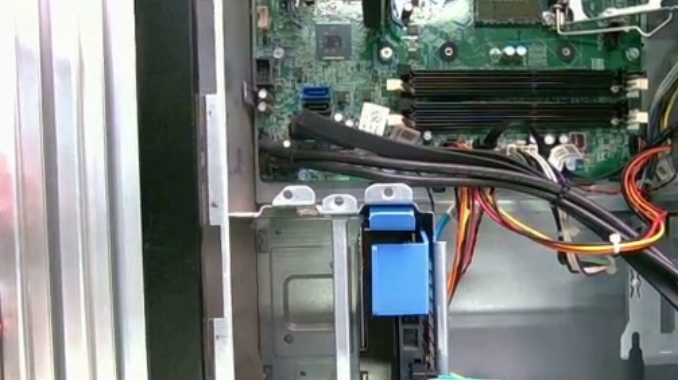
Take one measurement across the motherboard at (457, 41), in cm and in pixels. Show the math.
Real size ≈ 24.3 cm
Opposite edges: (255, 41), (640, 41)
Size in the image = 640 - 255 = 385 px
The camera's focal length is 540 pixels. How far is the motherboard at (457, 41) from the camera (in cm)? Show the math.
Distance = focal length × real size / size in the image = 540 × 24.3 / 385 = 34.1 cm
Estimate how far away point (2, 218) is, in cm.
34.0
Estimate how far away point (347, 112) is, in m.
0.33
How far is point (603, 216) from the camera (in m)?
0.27
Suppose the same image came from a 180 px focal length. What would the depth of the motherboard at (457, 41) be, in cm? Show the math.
Distance = focal length × real size / size in the image = 180 × 24.3 / 385 = 11.4 cm
